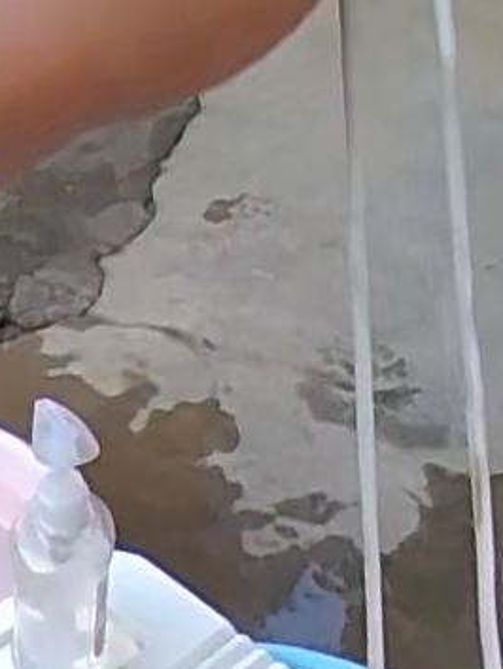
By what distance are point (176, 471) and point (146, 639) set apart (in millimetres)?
364

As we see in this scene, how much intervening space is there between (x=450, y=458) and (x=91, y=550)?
1.821 ft

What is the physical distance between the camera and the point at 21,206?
139.8cm

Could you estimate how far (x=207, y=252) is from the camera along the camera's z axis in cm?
135.2

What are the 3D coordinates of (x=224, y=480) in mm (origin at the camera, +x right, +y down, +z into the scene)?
(-24, 129, 1035)

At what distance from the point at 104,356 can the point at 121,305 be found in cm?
7.7

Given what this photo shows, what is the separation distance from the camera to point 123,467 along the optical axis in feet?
3.38

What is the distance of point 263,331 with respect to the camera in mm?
1240

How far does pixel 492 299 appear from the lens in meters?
1.29

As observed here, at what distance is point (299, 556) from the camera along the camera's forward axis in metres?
0.96

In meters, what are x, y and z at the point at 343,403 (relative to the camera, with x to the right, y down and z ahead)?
(0.087, 0.067, 1.135)

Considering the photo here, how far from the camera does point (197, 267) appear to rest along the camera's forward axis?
132.9 centimetres

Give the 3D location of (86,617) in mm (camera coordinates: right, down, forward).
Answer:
(-93, 159, 653)

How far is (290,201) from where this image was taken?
140.5 cm

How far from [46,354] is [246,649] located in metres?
0.54

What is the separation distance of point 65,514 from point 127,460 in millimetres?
446

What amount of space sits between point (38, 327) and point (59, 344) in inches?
1.64

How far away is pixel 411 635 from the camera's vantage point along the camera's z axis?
3.008 feet
